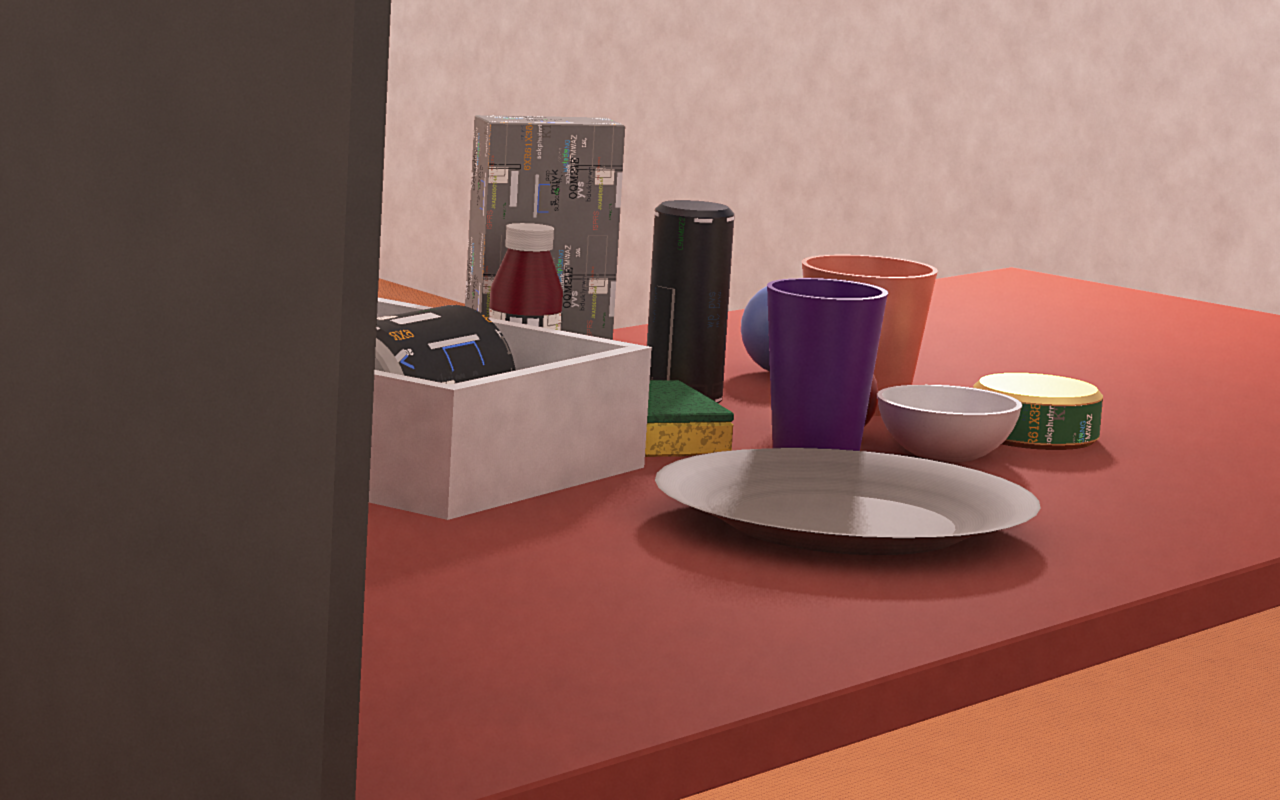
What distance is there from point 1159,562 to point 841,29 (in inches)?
172.03

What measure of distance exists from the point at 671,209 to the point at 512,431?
0.330 meters

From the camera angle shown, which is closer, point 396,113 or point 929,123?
point 929,123

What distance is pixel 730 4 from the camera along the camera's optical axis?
6510 mm

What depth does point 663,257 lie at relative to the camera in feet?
7.521

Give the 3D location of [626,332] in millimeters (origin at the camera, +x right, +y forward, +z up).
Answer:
(-10, 2577, 50)

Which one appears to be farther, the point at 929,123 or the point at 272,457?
the point at 929,123

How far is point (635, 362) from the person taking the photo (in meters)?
2.102

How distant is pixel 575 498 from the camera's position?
203.6 cm

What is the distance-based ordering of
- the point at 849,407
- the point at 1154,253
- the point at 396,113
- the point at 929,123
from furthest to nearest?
the point at 396,113 > the point at 929,123 > the point at 1154,253 > the point at 849,407

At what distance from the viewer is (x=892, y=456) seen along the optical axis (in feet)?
6.899

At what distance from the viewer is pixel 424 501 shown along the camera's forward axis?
6.472 ft

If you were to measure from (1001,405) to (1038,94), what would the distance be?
146.31 inches

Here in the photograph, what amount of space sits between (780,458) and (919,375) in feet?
1.328

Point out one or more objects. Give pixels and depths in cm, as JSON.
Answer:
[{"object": "cup", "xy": [822, 360], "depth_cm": 211.8}, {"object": "bowl", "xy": [947, 420], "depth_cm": 216.7}]

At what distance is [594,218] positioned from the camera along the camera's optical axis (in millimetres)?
2251

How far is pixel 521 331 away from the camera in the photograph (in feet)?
7.070

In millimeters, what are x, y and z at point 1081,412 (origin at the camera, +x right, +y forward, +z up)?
(286, 2251, -8)
